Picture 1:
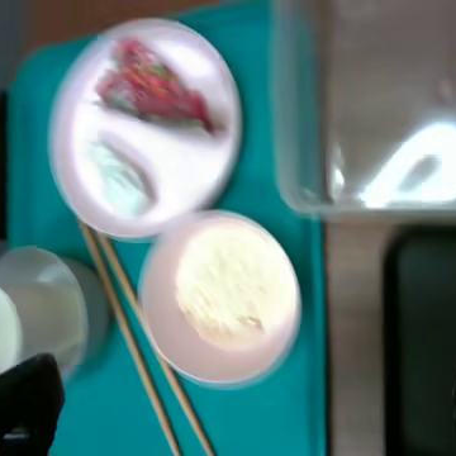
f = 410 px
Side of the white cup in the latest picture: left.
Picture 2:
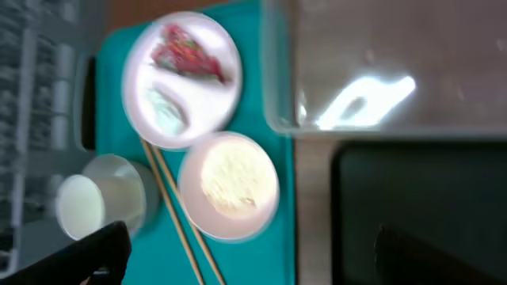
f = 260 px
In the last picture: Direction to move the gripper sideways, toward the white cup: left.
